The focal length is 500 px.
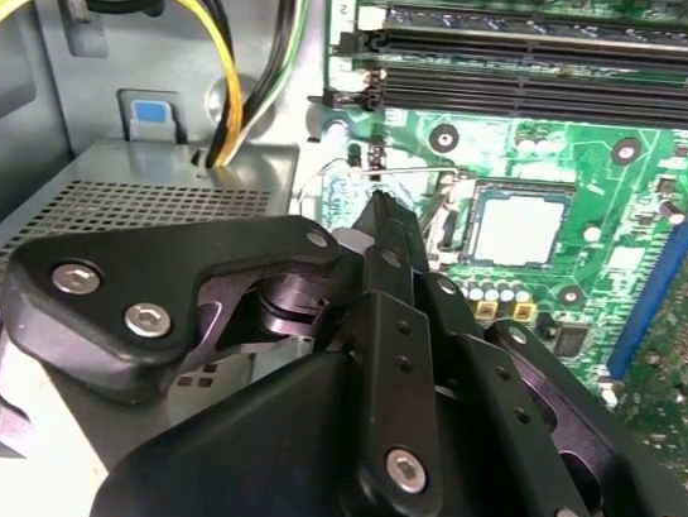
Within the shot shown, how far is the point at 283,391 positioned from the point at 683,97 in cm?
19.3

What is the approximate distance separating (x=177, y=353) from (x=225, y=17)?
0.376 ft

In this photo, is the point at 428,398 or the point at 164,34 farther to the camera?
the point at 164,34

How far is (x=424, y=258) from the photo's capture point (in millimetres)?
143

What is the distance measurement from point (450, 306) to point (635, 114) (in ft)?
0.425

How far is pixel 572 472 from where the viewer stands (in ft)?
0.335

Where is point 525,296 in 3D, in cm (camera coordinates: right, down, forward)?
(8.7, 1.8, 23.7)

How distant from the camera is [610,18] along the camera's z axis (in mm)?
174

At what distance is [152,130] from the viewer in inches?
8.30

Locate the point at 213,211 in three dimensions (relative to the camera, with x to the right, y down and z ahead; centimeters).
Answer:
(-4.3, -1.6, 16.8)

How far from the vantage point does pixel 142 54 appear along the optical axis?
7.69 inches

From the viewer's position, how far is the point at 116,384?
0.069m

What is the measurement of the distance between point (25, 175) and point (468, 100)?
172 millimetres

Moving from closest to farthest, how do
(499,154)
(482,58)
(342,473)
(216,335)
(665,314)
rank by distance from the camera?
(342,473), (216,335), (482,58), (499,154), (665,314)

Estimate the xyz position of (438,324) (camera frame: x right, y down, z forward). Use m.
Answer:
(0.022, 0.015, 0.113)

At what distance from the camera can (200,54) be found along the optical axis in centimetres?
19.5

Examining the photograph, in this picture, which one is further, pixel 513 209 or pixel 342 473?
pixel 513 209

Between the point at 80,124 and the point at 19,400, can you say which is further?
the point at 80,124

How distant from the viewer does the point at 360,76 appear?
0.173 metres

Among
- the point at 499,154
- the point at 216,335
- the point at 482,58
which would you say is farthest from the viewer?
the point at 499,154

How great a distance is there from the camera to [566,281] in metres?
0.240

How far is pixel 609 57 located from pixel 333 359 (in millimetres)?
159

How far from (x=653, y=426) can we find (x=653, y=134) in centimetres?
13.5
